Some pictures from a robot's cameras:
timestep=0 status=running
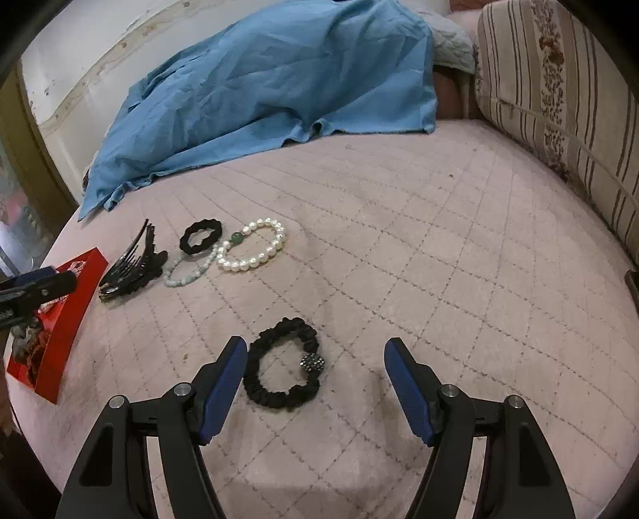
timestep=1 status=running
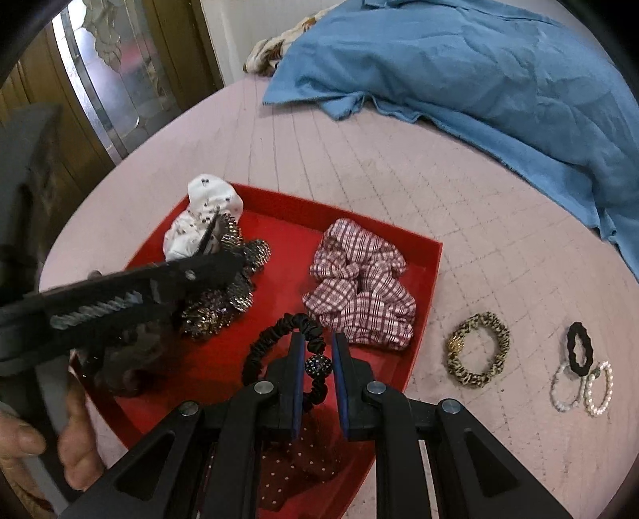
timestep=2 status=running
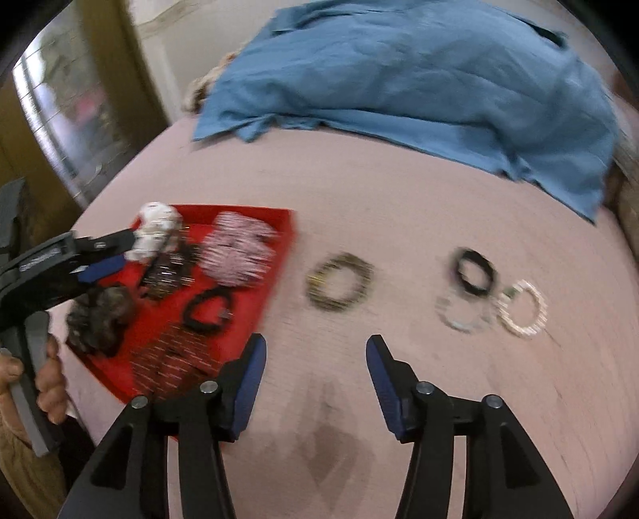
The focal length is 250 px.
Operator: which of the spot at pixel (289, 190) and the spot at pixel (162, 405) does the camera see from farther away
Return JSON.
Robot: {"answer": "spot at pixel (289, 190)"}
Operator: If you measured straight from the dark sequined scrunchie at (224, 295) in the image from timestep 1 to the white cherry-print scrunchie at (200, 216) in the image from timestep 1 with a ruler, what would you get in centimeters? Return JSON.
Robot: {"answer_cm": 8.1}
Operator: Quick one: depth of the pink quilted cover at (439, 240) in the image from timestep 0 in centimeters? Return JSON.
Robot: {"answer_cm": 18.8}
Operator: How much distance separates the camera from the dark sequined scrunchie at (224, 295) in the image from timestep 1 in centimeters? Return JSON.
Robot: {"answer_cm": 15.6}
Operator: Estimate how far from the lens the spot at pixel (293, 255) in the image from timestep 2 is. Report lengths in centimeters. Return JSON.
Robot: {"answer_cm": 25.5}
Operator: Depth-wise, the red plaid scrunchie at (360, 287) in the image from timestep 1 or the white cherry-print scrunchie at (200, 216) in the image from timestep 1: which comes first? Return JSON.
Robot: {"answer": "red plaid scrunchie"}
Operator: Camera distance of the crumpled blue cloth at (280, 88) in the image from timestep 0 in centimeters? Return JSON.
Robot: {"answer_cm": 36.5}
